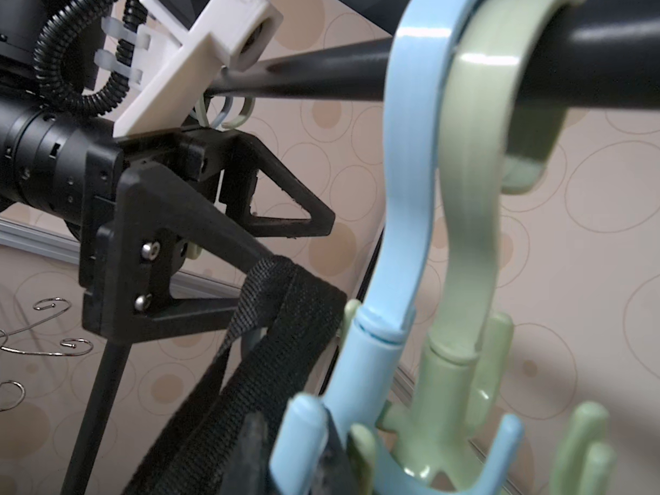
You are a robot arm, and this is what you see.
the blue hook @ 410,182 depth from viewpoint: 0.07 m.
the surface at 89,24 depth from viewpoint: 0.16 m.
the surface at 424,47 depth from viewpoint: 0.06 m.
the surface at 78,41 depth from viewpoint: 0.16 m.
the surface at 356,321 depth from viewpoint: 0.08 m.
